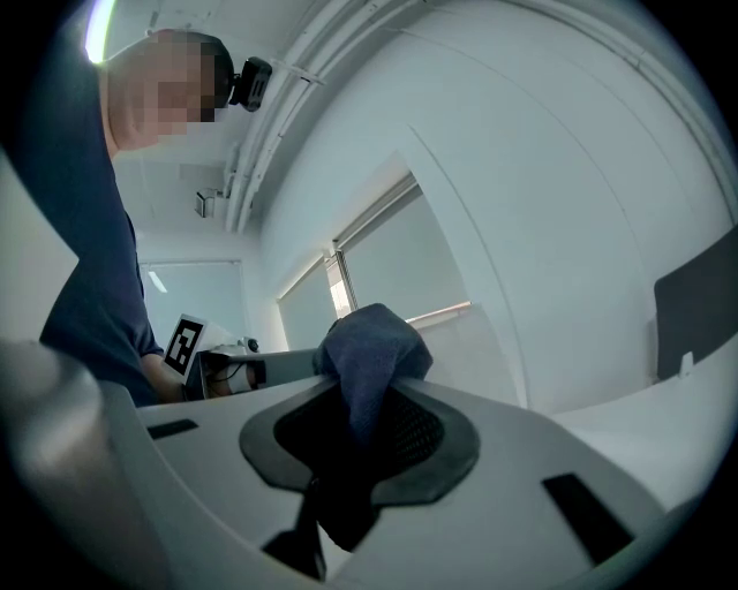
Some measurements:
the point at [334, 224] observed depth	998 mm
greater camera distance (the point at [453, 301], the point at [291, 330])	the point at [291, 330]
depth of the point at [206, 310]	1623 mm
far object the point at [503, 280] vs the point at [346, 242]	the point at [346, 242]
